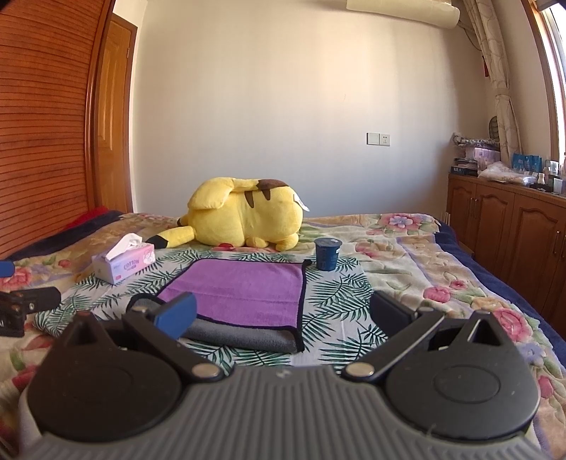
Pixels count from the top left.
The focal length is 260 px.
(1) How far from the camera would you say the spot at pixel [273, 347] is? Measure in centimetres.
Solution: 33.9
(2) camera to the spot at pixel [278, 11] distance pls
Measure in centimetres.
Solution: 143.2
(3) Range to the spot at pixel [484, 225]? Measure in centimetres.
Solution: 122.3
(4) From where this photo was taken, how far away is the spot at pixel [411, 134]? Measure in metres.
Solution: 1.613
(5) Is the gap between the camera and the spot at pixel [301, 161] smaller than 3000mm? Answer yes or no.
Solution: Yes.
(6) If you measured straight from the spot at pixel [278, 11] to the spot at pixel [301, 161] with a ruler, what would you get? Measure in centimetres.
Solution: 121.8
